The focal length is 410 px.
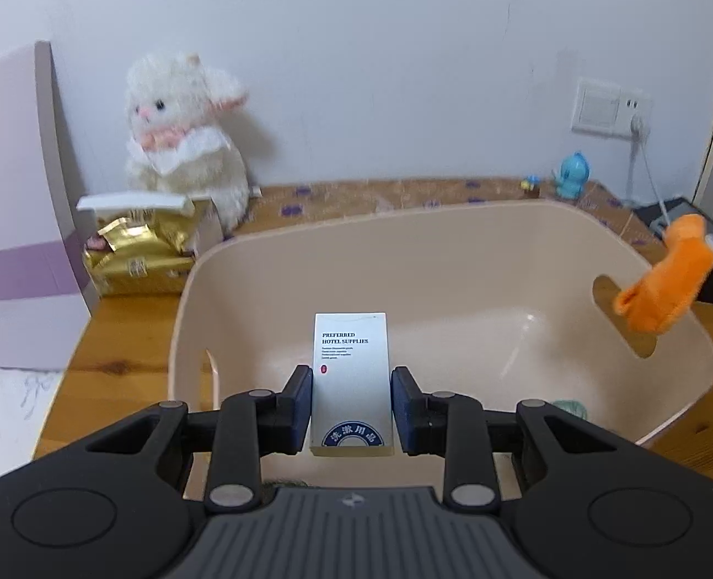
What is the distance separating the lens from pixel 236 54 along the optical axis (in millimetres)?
463

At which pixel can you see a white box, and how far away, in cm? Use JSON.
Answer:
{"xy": [351, 384], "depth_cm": 14.5}

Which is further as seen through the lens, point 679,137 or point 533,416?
point 679,137

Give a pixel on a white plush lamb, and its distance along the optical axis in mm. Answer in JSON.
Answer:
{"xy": [185, 138], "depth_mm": 414}

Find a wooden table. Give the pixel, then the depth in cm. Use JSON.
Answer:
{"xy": [132, 337], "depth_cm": 35.9}

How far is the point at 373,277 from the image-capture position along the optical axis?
1.023 ft

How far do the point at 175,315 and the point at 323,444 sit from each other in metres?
0.305

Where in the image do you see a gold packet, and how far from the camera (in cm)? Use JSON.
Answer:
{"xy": [138, 262], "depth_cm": 37.9}

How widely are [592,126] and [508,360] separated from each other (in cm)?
48.1

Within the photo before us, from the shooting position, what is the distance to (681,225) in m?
0.146

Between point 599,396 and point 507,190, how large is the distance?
14.92 inches

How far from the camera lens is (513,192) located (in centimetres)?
57.4

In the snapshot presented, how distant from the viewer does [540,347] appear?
341 mm

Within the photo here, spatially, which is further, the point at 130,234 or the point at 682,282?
the point at 130,234

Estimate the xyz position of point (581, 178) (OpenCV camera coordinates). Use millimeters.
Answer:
(340, -164, 538)

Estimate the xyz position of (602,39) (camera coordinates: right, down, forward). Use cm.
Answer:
(38.9, -38.8, 47.0)

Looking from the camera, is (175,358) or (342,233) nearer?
(175,358)

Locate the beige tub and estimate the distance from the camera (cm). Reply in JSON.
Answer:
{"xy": [463, 248], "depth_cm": 31.5}

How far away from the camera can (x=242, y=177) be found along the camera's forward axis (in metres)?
0.515

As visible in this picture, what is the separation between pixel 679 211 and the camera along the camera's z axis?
61.0 centimetres

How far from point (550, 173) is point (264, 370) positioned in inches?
22.15

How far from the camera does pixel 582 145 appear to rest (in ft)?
1.934
